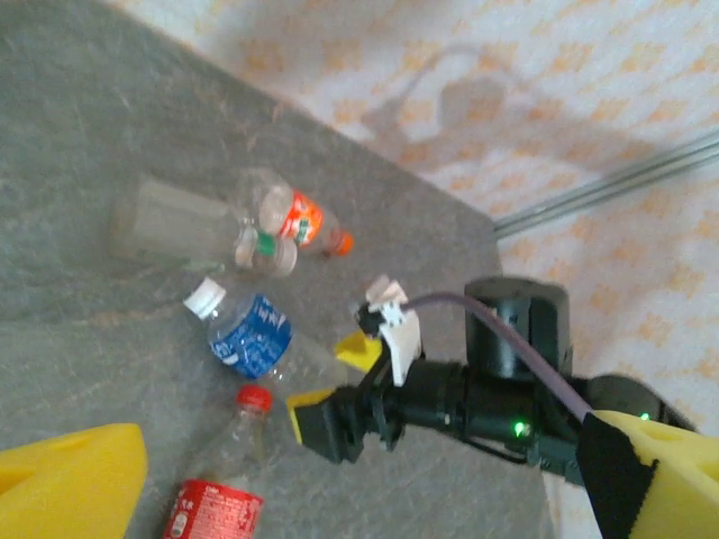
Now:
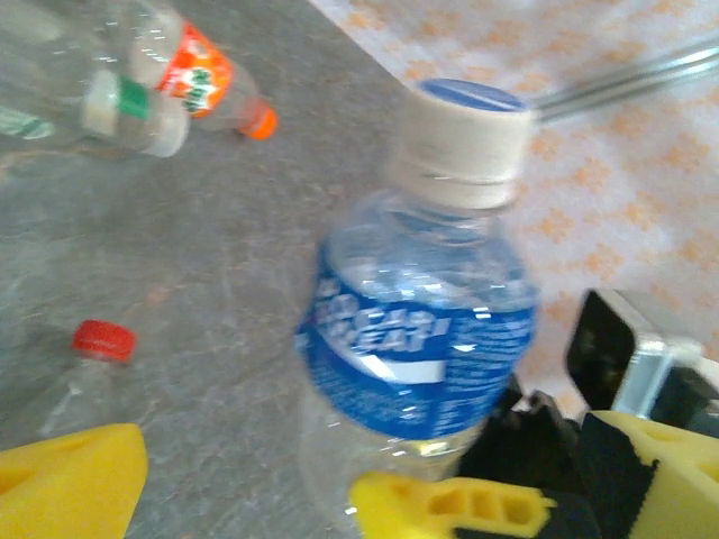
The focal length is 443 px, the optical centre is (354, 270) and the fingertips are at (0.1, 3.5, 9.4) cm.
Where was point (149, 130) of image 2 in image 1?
[275, 262]
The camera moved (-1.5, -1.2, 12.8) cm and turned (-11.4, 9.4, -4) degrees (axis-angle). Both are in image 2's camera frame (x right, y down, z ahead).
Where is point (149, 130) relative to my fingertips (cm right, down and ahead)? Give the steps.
Same point in image 1: (275, 262)
Lens distortion: small
Corrected for the turn = (275, 262) rotated by (11.4, -9.4, 4) degrees = (198, 161)
Shift in x = 198 − 149 = 49 px
Pixels from centre = 198 − 354 = -156 px
Depth = (focal length × move right − pixels from centre × move ahead) / shift = (443 × (-1.5) − (-156) × 12.8) / 49 = (-664.5 − (-1996.8)) / 49 = 1332.3 / 49 = 27.2 cm
Right of the camera = (x − centre x) × depth / focal length = (149 − 354) × 27.2 / 443 = -12.6 cm
Down from the camera = (y − centre y) × depth / focal length = (130 − 270) × 27.2 / 443 = -8.6 cm
Offset = (right, down, depth) − fingertips = (-12.6, -8.6, 27.2) − (0.1, 3.5, 9.4) = (-12.7, -12.1, 17.8) cm
If I closed now, would that point be between the fingertips? no
